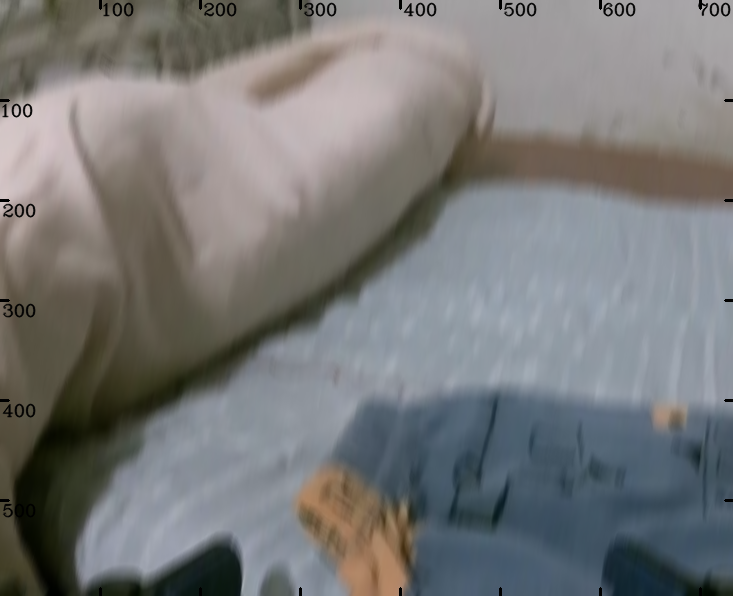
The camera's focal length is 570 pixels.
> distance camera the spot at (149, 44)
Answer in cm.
about 129.1 cm
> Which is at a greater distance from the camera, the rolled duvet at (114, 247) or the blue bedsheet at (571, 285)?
the blue bedsheet
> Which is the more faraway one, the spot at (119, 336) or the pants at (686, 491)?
the spot at (119, 336)
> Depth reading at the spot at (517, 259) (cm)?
about 44.4 cm
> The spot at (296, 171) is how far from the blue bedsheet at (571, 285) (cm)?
about 20.5 cm
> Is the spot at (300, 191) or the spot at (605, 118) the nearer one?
the spot at (300, 191)
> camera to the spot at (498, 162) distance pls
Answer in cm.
about 111.4 cm
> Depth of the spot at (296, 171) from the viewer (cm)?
about 36.9 cm
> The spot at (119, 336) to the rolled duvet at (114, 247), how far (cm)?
about 4.1 cm
